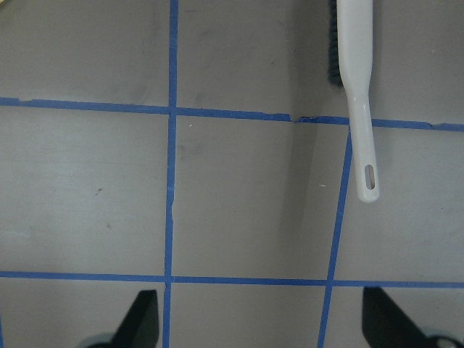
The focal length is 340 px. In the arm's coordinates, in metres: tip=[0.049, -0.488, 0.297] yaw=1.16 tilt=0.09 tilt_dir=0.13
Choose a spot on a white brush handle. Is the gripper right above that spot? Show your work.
White brush handle: pixel (353, 12)
Spot straight below the gripper: (232, 179)
Error right in the picture ≈ 0.136 m
Error up in the picture ≈ 0.196 m
Picture right, in the arm's axes = (cos(yaw), sin(yaw)) = (cos(1.16), sin(1.16)) = (0.399, 0.917)
Picture up, in the arm's axes = (-sin(yaw), cos(yaw)) = (-0.917, 0.399)
Move = error right · picture right + error up · picture up = 0.136 · (0.399, 0.917) + 0.196 · (-0.917, 0.399) = (-0.125, 0.203) m
Goal = tip + move = (0.049, -0.488) + (-0.125, 0.203) = (-0.076, -0.285) m
Distance to move = √((-0.125)² + 0.203²) = 0.238 m
Lined up (within 0.02 m)? 0.238 ≥ 0.02, so no
